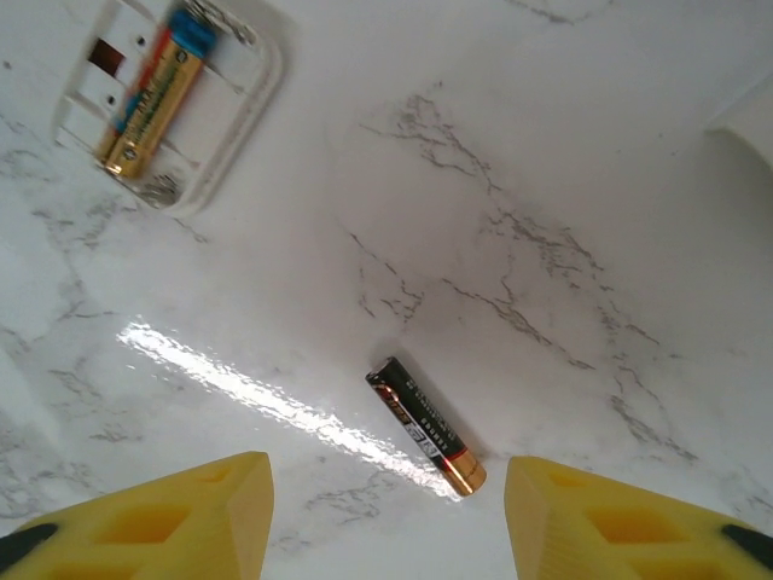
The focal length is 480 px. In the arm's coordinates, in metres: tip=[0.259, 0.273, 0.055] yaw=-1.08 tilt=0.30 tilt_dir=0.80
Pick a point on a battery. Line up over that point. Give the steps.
Battery: at (390, 380)
Going straight down, the gripper lands at: (401, 410)
Error right in the image: about -0.004 m
Error up in the image: about 0.008 m
Image right, in the arm's axes = (cos(yaw), sin(yaw)) = (cos(-1.08), sin(-1.08)) = (0.471, -0.882)
Image up, in the arm's axes = (-sin(yaw), cos(yaw)) = (0.882, 0.471)
Move = error right * image right + error up * image up = -0.004 * (0.471, -0.882) + 0.008 * (0.882, 0.471) = (0.005, 0.007) m
New position = tip + move = (0.259, 0.273) + (0.005, 0.007) = (0.264, 0.280) m
Length of the move = sqrt(0.005^2 + 0.007^2) = 0.009 m
Lined up to begin with (within 0.02 m)? 0.009 < 0.02, so yes
